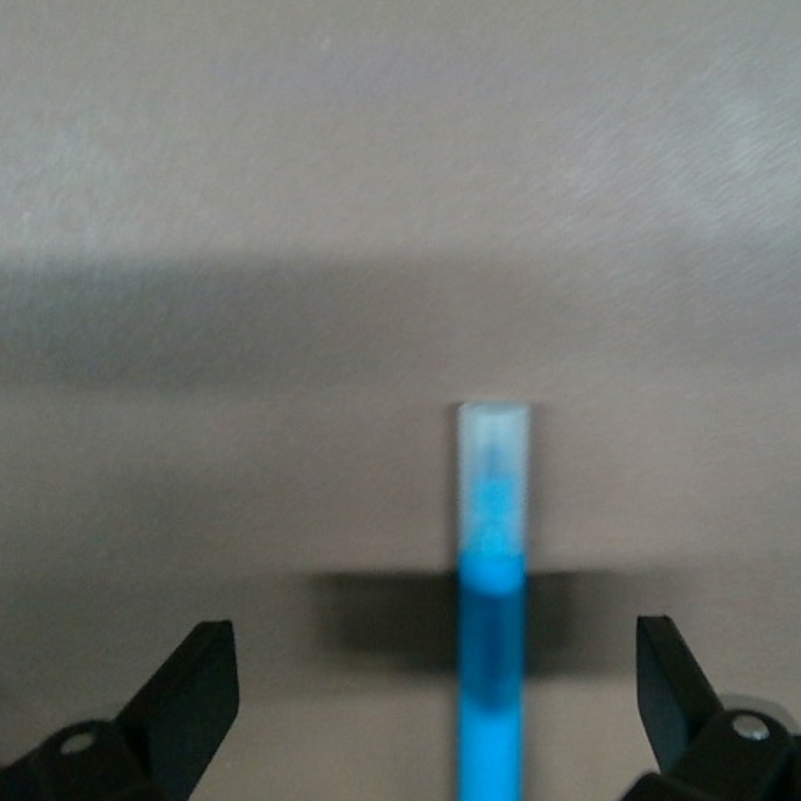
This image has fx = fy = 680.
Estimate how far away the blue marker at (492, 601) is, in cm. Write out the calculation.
Real size ≈ 1.5 cm
Endpoints: (461, 601), (524, 601)
Size in pixels = 524 − 461 = 63 px
Depth = focal length × real size ÷ size in pixels = 680 × 1.5 ÷ 63 = 16.2 cm
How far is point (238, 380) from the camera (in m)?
0.16
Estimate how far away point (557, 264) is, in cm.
15.2
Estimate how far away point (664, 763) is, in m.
0.12
